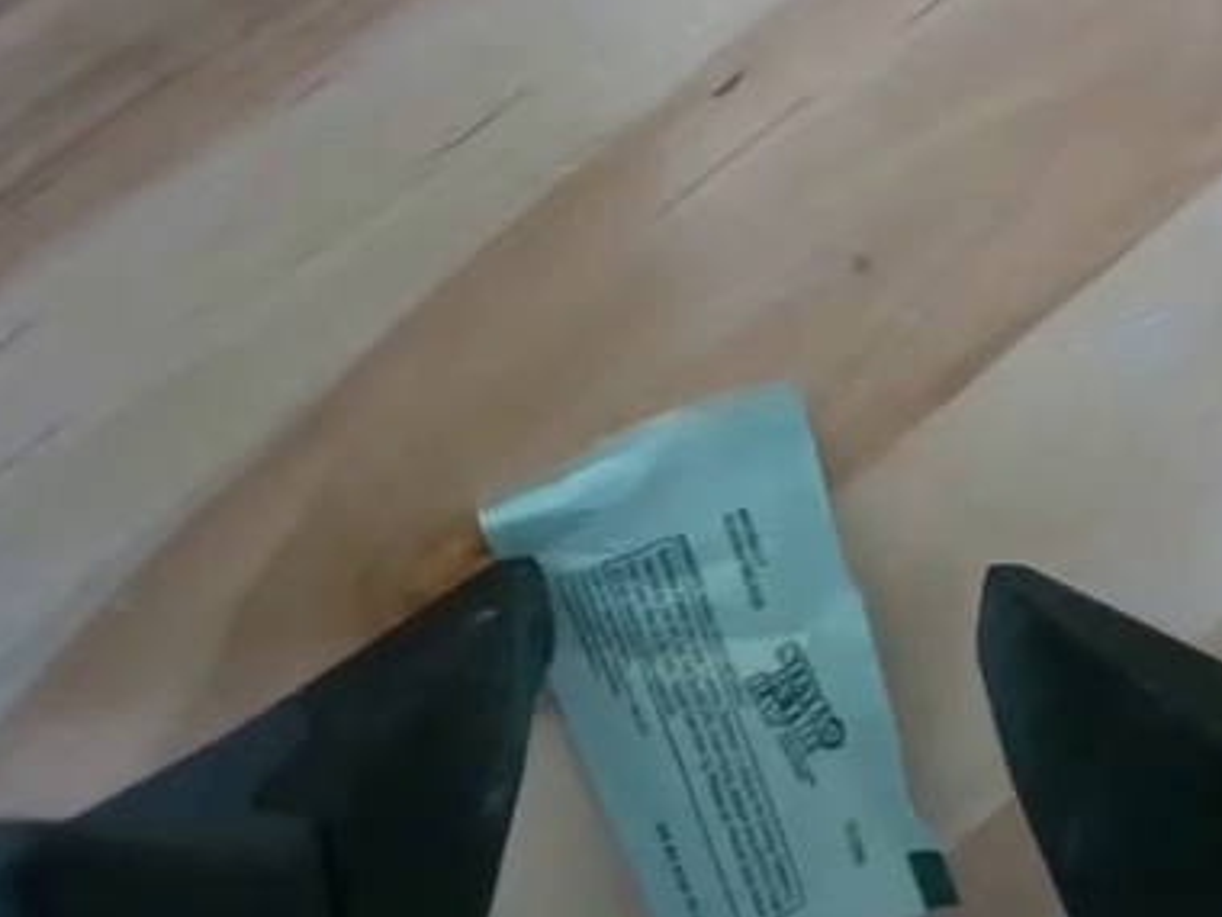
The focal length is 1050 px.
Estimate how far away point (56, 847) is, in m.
0.036
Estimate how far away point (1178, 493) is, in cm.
10.4
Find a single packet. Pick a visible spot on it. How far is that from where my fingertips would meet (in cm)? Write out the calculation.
Where the fingertips would meet: at (761, 610), depth ~ 11.0 cm
Single packet: at (721, 693), depth ~ 10.4 cm
Forward = object depth - fingertip depth = 10.4 - 11.0 = -0.6 cm
Right of the fingertips ~ -0.4 cm
Down from the fingertips ~ 0.7 cm
Total distance = sqrt(forward**2 + right**2 + down**2) = sqrt((-0.6)**2 + (-0.4)**2 + 0.7**2) = 1.0 cm
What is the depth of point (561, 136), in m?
0.091
